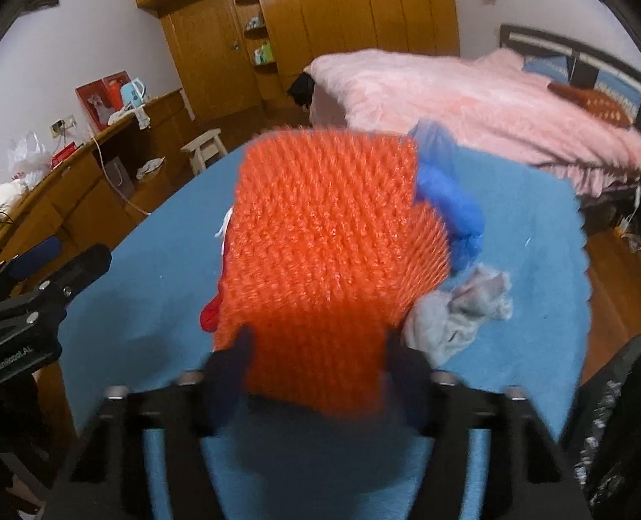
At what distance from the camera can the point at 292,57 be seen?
2.188 m

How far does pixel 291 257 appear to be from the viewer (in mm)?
124

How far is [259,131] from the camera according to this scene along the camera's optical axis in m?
2.163

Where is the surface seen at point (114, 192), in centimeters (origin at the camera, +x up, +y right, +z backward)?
(33.5, -100.5, -94.1)

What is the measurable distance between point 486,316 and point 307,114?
2.584 m

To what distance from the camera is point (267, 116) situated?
250.1 cm

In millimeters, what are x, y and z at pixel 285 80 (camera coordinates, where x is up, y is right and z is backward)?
(2016, -387, -2391)

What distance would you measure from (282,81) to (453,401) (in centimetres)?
315.6

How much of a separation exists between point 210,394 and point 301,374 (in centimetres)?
5.9

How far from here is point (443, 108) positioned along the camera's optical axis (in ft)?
1.543

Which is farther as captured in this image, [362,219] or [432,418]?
[362,219]

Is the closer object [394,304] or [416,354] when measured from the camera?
[416,354]

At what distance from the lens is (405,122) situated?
1.514ft

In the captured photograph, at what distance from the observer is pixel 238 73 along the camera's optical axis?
8.536 feet

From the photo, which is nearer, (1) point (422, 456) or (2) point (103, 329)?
(1) point (422, 456)

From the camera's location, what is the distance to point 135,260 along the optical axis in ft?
0.939

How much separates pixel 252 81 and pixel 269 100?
469mm

